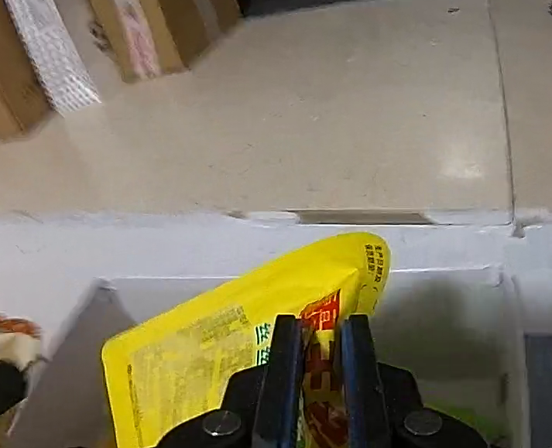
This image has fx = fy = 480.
<question>closer one? the white box near (504, 292) / point (536, 168)
Return JSON.</question>
<answer>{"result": "white box near (504, 292)"}</answer>
<question>How much distance separates the camera from the yellow snack pouch near (241, 354) in mm? Return JSON.</question>
<answer>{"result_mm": 141}</answer>
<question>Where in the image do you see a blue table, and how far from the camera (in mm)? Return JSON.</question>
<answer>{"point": null, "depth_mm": null}</answer>
<question>How far off is point (457, 127) from whoever took this picture in mm? Return JSON.</question>
<answer>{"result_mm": 342}</answer>
